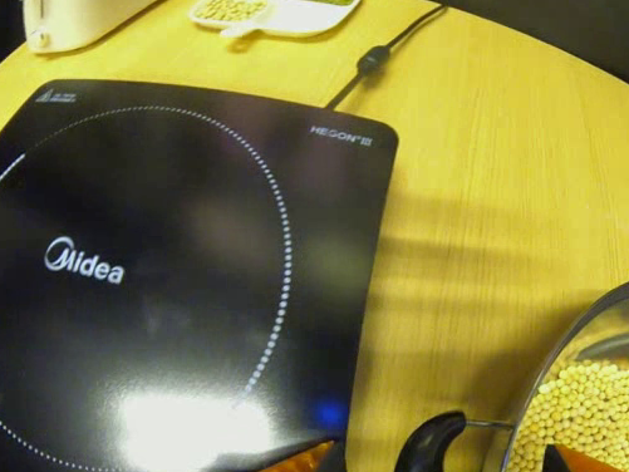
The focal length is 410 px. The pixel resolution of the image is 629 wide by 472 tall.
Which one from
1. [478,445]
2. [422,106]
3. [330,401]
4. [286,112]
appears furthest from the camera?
[422,106]

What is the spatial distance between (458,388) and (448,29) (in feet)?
1.32

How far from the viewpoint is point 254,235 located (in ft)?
0.60

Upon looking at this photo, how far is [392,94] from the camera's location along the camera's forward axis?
0.30m

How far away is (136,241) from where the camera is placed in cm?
17.6

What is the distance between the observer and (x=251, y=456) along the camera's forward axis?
13.3 cm

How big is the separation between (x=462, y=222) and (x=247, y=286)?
14.9 cm

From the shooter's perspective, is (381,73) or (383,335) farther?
(381,73)

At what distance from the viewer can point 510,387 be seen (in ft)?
0.63

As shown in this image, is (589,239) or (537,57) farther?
(537,57)

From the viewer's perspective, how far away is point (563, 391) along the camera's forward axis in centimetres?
18.5

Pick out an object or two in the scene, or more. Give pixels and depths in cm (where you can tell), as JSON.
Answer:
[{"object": "black cable", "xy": [386, 53]}, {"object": "black induction cooktop", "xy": [147, 291], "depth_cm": 16.5}, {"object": "round yellow wooden table", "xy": [524, 166], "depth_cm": 27.8}]

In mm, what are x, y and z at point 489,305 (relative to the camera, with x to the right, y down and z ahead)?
(103, 47, 218)

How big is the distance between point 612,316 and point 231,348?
8.19 inches

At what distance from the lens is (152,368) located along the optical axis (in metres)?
0.15

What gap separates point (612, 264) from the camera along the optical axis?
238 mm

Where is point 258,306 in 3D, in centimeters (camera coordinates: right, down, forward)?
(-2.5, 3.2, 16.6)

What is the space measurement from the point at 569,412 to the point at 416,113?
0.870 ft
